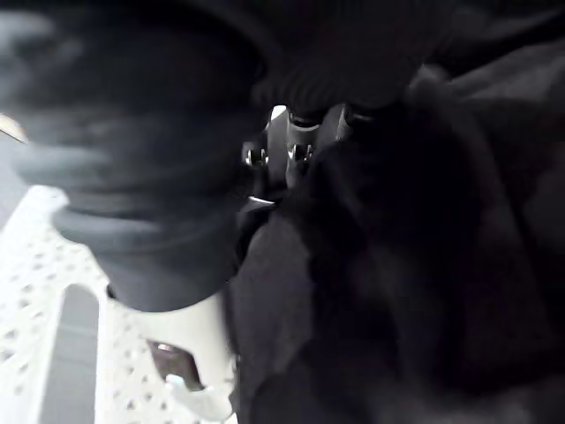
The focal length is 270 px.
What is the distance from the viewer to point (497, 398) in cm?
8.0

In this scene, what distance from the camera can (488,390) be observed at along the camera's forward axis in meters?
0.082

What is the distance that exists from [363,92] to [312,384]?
0.295 feet

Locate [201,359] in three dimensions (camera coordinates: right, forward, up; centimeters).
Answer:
(-2.2, 8.0, -4.1)

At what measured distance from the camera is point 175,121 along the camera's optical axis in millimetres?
44

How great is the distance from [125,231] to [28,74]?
0.092 feet

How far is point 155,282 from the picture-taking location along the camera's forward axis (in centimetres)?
6.0

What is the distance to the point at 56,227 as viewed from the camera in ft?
0.179

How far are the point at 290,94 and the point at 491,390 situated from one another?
0.345 ft

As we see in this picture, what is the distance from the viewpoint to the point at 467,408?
0.266 ft

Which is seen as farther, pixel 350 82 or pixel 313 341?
pixel 313 341

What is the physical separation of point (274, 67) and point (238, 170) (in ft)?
0.073

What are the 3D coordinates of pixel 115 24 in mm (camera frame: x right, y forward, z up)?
(-21, 34, 26)

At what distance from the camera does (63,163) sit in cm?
4.4

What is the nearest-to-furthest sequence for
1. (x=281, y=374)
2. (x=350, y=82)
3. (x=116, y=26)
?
(x=116, y=26) → (x=350, y=82) → (x=281, y=374)

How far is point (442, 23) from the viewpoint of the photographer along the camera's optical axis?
5.7 centimetres

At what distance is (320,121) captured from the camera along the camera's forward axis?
0.339ft

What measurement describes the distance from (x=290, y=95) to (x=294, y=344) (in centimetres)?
7.9

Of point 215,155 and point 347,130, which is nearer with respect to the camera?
point 215,155

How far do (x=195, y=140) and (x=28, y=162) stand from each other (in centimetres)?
2.8

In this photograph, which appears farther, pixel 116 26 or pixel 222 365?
pixel 222 365

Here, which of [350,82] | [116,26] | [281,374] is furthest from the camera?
[281,374]

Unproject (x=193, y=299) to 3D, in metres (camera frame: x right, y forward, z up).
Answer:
(-0.020, 0.067, -0.019)
